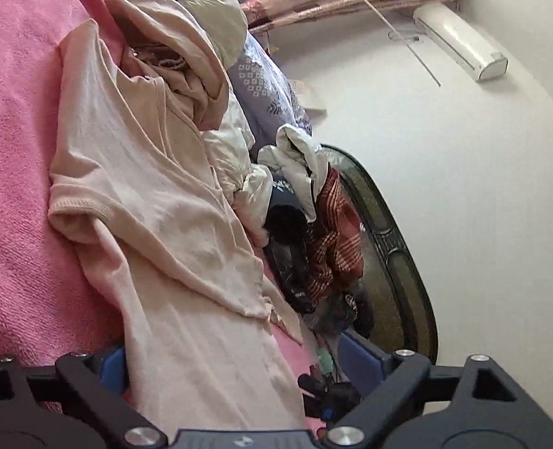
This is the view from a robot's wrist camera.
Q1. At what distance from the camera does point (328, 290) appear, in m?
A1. 1.061 m or so.

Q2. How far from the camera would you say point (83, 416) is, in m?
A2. Its depth is about 0.066 m.

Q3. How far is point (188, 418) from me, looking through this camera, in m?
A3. The camera is 0.163 m from point (188, 418).

